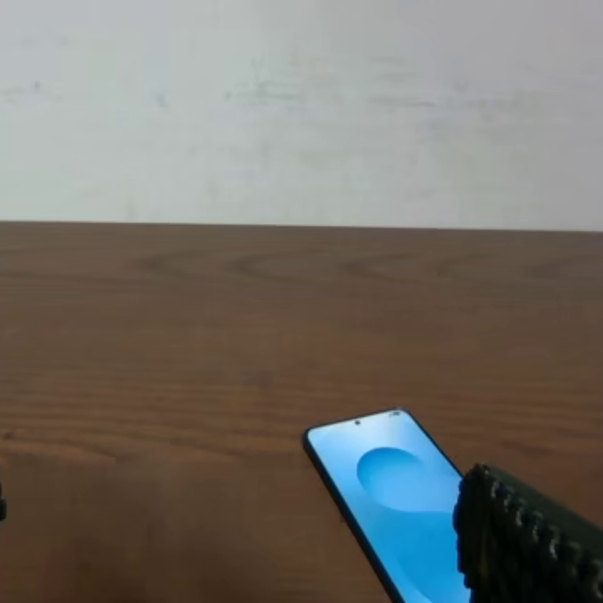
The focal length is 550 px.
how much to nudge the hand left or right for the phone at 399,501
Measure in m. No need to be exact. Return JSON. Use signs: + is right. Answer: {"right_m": 0.09}
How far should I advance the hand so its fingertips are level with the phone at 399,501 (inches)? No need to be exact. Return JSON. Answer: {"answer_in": 6}
